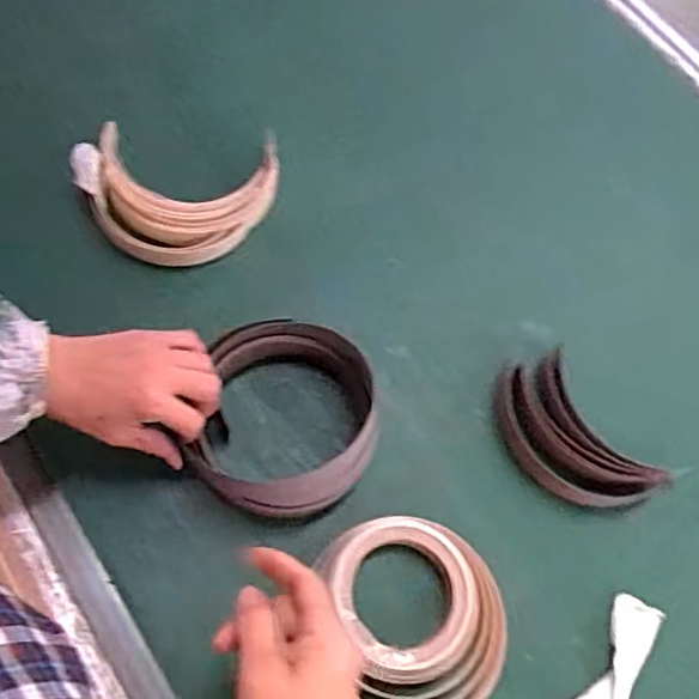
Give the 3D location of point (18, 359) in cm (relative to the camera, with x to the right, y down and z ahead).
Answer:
(-20.3, 0.6, 43.5)

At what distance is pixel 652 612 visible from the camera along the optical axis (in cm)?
54.8

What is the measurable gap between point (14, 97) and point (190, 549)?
1.782ft

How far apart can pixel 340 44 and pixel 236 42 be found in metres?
0.137

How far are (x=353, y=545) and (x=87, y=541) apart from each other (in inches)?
7.77

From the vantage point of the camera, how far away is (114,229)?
618 mm

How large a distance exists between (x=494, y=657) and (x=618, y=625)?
0.110 m

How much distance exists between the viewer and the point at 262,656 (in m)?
0.363

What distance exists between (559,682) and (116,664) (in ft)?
1.036

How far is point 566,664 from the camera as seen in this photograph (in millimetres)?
523

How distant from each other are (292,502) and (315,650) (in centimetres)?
15.9

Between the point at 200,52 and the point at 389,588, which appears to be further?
the point at 200,52

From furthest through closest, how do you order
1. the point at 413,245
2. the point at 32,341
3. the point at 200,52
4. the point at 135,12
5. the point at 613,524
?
the point at 413,245 > the point at 200,52 > the point at 135,12 > the point at 613,524 > the point at 32,341

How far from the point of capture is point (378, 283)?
1.114 m

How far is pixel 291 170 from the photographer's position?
3.485ft

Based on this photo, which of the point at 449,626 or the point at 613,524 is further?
the point at 613,524

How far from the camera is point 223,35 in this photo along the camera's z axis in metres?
0.904

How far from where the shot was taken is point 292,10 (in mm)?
901

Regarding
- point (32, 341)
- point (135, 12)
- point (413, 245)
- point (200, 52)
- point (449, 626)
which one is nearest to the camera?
point (32, 341)

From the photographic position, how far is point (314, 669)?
0.359 m

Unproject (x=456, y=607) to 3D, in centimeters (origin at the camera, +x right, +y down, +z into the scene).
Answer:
(7.6, 18.4, 50.5)

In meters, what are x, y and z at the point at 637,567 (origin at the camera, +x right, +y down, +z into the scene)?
(0.226, 0.172, 0.558)

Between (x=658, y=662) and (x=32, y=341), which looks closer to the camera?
(x=32, y=341)
